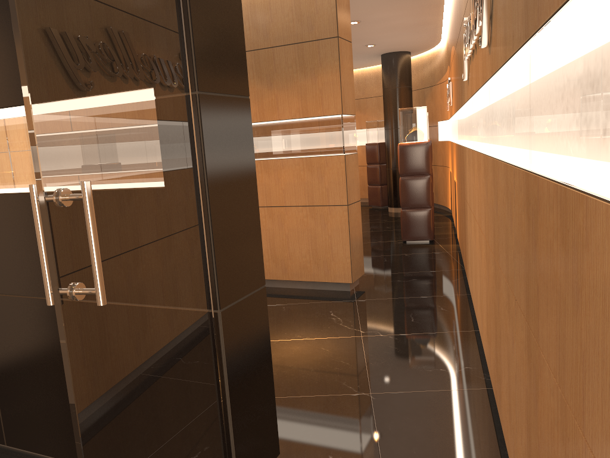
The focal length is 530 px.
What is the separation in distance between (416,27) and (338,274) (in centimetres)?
492

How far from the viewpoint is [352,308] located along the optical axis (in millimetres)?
5067

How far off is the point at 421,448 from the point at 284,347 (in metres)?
1.68

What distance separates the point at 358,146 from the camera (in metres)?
13.4

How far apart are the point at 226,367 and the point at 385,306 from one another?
9.98ft

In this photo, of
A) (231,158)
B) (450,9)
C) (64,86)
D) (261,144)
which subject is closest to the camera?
(64,86)

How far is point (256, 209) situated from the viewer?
245 centimetres

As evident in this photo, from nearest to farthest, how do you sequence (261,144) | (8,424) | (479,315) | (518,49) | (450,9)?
1. (518,49)
2. (8,424)
3. (479,315)
4. (261,144)
5. (450,9)

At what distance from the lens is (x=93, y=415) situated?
1410 millimetres

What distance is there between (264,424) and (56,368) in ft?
3.56

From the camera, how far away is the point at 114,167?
1.54m

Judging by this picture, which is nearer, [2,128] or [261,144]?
[2,128]

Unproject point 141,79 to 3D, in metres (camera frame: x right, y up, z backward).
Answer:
(-0.52, 0.48, -1.69)

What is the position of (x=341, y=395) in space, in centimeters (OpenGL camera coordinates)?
(23, -105, -336)

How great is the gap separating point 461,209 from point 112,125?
202 inches

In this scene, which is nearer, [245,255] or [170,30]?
[170,30]

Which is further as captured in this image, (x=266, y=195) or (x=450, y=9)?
(x=450, y=9)

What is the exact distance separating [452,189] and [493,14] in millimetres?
7012

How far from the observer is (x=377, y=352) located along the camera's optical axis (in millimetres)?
3989

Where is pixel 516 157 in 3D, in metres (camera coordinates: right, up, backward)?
(0.78, 0.26, -1.94)

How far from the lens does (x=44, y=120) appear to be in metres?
1.27

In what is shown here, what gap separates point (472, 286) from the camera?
181 inches

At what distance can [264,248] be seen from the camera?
594cm
